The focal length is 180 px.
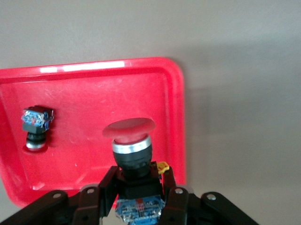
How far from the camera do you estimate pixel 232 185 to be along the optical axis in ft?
1.15

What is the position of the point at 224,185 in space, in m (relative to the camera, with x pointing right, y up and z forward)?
(0.140, -0.137, 0.351)

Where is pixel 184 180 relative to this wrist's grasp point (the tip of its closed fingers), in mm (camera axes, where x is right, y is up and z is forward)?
(68, -56, 160)

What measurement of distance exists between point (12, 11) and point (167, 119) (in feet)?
0.96

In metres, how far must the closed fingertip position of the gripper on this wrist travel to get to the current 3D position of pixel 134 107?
0.17

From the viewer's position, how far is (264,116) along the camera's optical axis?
1.008ft

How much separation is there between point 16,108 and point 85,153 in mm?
144

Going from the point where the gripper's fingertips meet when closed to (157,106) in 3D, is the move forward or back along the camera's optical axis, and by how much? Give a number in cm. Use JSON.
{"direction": "forward", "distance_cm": 14.3}

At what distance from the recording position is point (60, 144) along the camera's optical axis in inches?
13.27

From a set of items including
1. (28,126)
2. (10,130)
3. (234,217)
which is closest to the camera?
(234,217)

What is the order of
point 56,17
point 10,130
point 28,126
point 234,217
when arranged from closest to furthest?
point 234,217, point 56,17, point 28,126, point 10,130

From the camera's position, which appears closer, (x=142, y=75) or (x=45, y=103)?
(x=142, y=75)

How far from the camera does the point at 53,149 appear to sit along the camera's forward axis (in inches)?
13.44

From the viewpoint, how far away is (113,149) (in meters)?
0.13

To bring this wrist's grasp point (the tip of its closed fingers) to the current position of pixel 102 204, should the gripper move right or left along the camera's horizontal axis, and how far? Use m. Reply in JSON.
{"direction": "left", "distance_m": 0.021}

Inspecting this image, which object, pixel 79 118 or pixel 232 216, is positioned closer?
pixel 232 216

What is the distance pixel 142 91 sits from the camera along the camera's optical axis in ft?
0.99

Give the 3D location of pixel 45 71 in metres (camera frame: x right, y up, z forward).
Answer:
(-0.161, 0.066, 0.273)

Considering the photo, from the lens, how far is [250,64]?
0.28 m

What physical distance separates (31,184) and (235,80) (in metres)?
0.43

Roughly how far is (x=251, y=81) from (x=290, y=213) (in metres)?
0.29

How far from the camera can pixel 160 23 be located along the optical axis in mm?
271

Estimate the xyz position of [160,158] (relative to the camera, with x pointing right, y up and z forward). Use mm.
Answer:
(15, -81, 336)

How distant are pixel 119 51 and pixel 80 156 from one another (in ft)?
0.68

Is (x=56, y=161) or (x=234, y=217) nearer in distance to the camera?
(x=234, y=217)

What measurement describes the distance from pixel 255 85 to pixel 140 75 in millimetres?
186

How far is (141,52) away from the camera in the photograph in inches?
11.21
